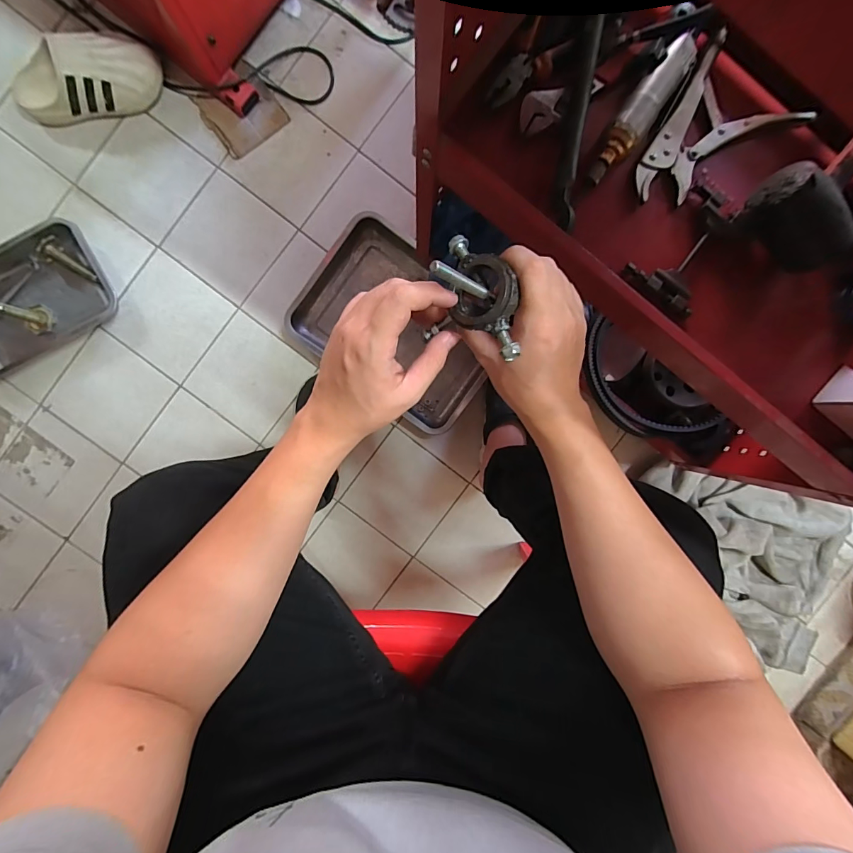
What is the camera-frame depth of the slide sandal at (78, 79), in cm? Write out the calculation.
Edges: (13, 81), (163, 75)
Physical span parallel to the image plane: about 27.2 cm
Apparent span = sqrt((163 - 13)^2 + (81 - 75)^2) = 150 px
Focal length: about 400 px
Depth = focal length * physical span / apparent span = 400 * 27.2 / 150 = 72.5 cm
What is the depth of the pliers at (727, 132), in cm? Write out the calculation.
Edges: (637, 197), (815, 113)
Physical span parallel to the image plane: about 22.4 cm
Apparent span = sqrt((815 - 637)^2 + (197 - 113)^2) = 197 px
Depth = focal length * physical span / apparent span = 400 * 22.4 / 197 = 45.5 cm
